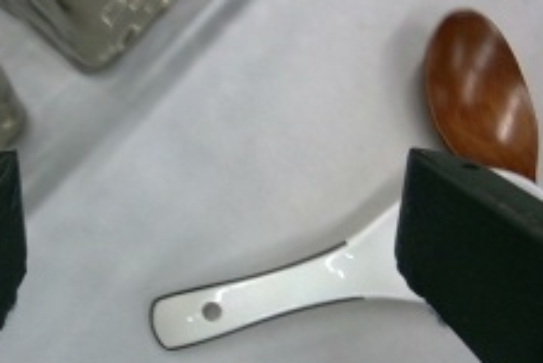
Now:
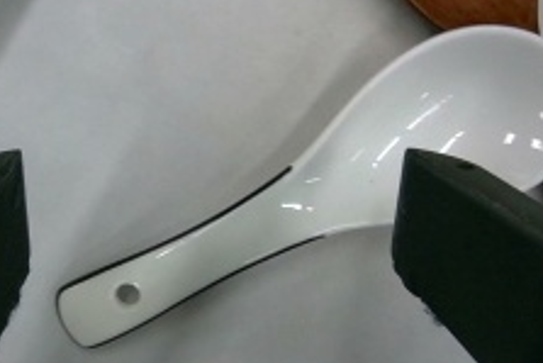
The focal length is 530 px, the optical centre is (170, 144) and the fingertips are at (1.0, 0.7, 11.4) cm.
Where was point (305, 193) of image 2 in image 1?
[353, 264]
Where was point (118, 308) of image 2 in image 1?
[201, 320]
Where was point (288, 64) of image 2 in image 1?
[350, 169]
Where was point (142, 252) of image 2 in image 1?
[225, 281]
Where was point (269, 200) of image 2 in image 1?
[325, 264]
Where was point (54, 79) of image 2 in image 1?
[179, 144]
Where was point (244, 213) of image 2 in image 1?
[306, 269]
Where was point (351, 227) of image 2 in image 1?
[385, 296]
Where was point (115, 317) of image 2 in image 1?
[197, 327]
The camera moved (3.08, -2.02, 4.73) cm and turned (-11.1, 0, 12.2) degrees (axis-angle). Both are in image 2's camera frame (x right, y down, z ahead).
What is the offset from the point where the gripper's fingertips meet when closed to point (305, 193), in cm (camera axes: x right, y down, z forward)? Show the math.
Match in image 1: (353, 264)
Lens distortion: small
Corrected for the turn = (353, 264) rotated by (11.1, 0, -12.2) degrees = (360, 120)
Parallax in y = 120 - 193 = -73 px
Pixels from centre = 120 - 144 = -24 px
Depth = (focal length * move down - pixels from centre * move ahead) / parallax = (530 * (-2.02) - (-24) * 4.73) / (-73) = (-1070.6 - (-113.52)) / (-73) = -957.08 / (-73) = 13.1 cm
Right of the camera = (x - centre x) * depth / focal length = (305 - 170) * 13.1 / 530 = 3.3 cm
Down from the camera = (y - centre y) * depth / focal length = (193 - 144) * 13.1 / 530 = 1.2 cm
From the fingertips = (right, down, depth) - fingertips = (3.3, 1.2, 13.1) - (1.0, 0.7, 11.4) = (2.3, 0.5, 1.7) cm
Between the fingers? no
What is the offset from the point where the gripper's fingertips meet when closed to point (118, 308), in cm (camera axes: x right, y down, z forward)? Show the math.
Match in image 1: (201, 320)
Lens distortion: small
Corrected for the turn = (201, 320) rotated by (11.1, 0, -12.2) degrees = (224, 202)
Parallax in x = 224 - 118 = 106 px
Pixels from centre = 224 - 170 = 54 px
Depth = (focal length * move right - pixels from centre * move ahead) / parallax = (530 * 3.08 - 54 * 4.73) / 106 = (1632.4 - 255.42) / 106 = 1376.98 / 106 = 13.0 cm
Right of the camera = (x - centre x) * depth / focal length = (118 - 170) * 13.0 / 530 = -1.3 cm
Down from the camera = (y - centre y) * depth / focal length = (308 - 144) * 13.0 / 530 = 4.0 cm
From the fingertips = (right, down, depth) - fingertips = (-1.3, 4.0, 13.0) - (1.0, 0.7, 11.4) = (-2.3, 3.3, 1.6) cm
Between the fingers? no
